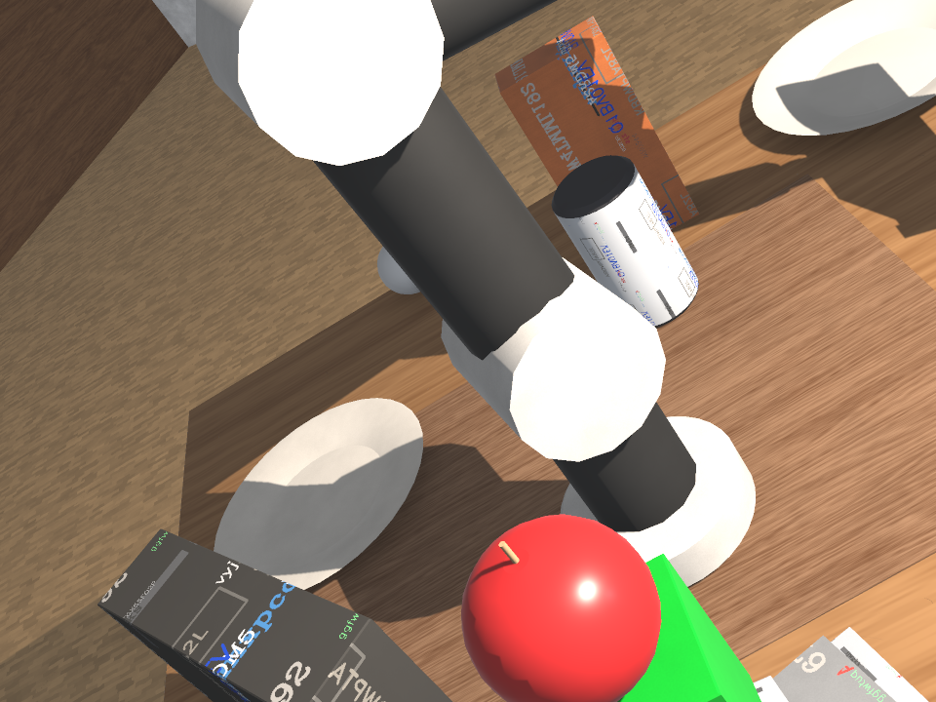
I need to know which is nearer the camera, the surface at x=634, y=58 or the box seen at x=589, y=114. The box seen at x=589, y=114.
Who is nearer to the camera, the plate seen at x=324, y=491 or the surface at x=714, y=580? The surface at x=714, y=580.
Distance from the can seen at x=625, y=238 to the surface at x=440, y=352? Approximately 24.7 cm.
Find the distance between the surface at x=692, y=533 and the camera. Approximately 67.0 cm.
